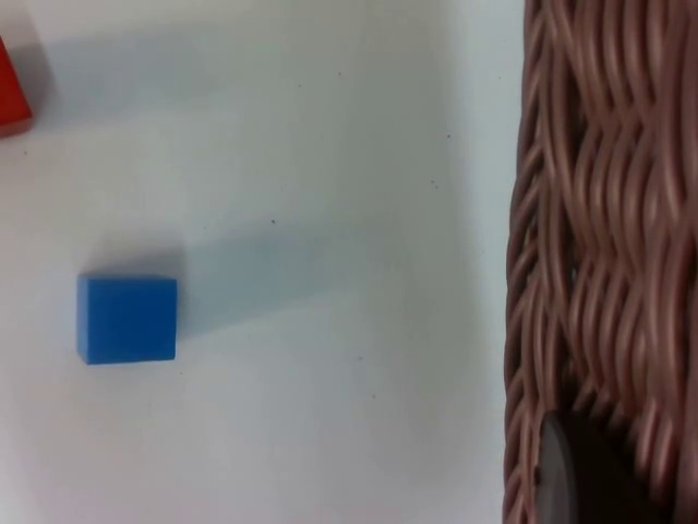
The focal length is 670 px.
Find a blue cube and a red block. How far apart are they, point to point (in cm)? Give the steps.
Blue cube: pixel (127, 319), depth ≈ 22.5 cm
Red block: pixel (12, 99), depth ≈ 20.8 cm
Offset in the image plane ≈ 7.5 cm
Depth offset = 22.5 − 20.8 = 1.7 cm
Distance = √(offset in the image plane² + depth offset²) = √(7.5² + 1.7²) = 7.7 cm
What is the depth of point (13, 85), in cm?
20.8
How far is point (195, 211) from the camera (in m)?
0.26
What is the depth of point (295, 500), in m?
0.28
